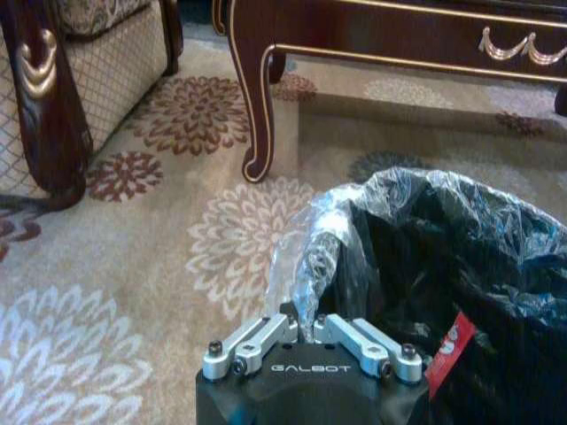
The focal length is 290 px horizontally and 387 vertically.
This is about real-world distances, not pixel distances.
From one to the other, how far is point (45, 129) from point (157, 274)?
351mm

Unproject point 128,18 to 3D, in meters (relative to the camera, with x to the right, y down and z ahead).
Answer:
(-0.524, -0.485, 0.947)

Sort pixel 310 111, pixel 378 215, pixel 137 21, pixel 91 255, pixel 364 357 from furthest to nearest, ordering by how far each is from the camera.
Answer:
pixel 310 111, pixel 137 21, pixel 91 255, pixel 378 215, pixel 364 357

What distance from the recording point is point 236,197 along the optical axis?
2.741 ft

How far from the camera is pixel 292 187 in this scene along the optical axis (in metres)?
0.890

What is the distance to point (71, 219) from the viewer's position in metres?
0.728

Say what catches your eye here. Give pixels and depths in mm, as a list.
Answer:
- grey-lined round black bin [425,257]: 245 mm

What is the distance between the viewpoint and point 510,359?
232 millimetres

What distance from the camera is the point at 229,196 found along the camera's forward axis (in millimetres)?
837

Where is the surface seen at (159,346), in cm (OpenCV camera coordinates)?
(-24.1, 19.0, 54.0)

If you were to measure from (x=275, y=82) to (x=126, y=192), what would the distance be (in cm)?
85.3

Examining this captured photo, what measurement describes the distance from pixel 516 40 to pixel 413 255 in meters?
0.710

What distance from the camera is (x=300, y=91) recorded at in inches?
54.11

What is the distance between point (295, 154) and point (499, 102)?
4.068 ft

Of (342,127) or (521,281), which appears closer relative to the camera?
(521,281)

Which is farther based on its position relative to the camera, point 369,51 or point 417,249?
point 369,51

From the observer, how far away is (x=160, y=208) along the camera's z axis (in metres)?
0.781

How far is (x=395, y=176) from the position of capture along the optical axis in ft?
0.767
